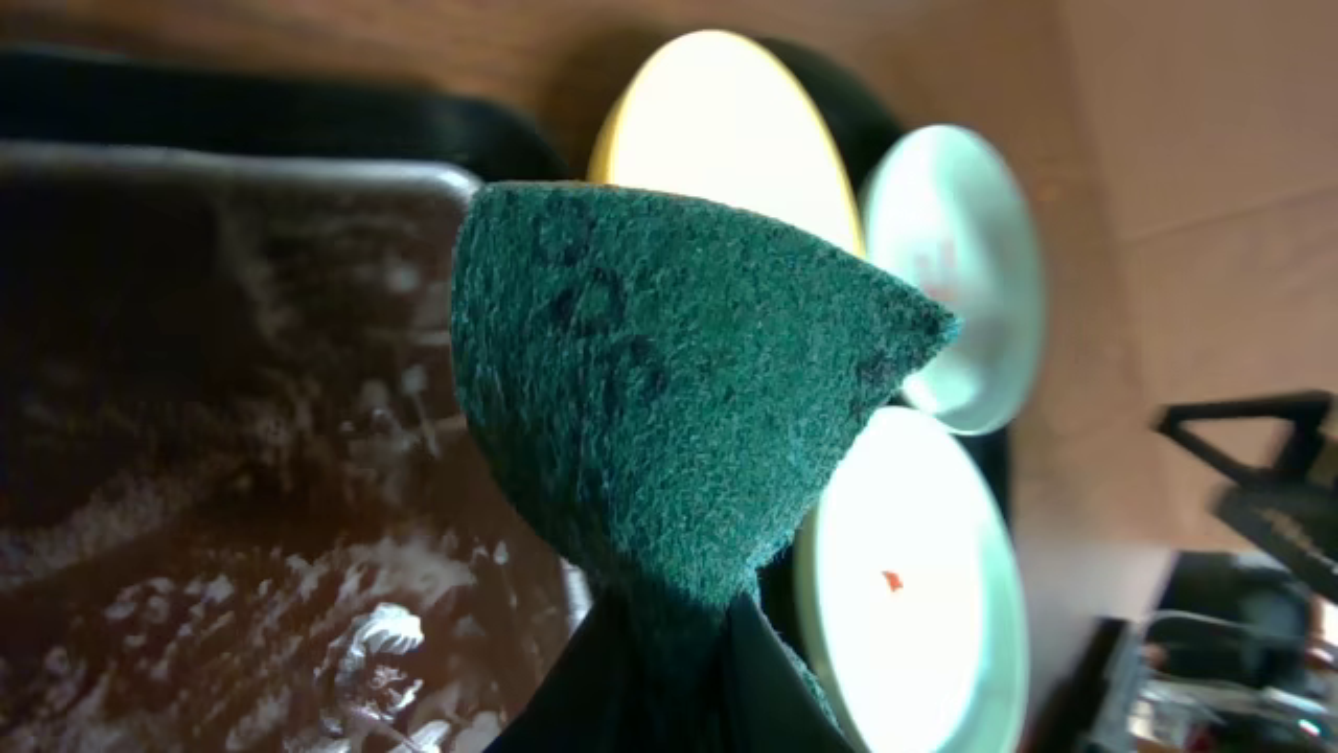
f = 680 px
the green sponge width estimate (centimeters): 5.6
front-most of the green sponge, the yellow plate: green sponge
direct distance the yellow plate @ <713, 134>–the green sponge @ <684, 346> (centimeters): 23.8
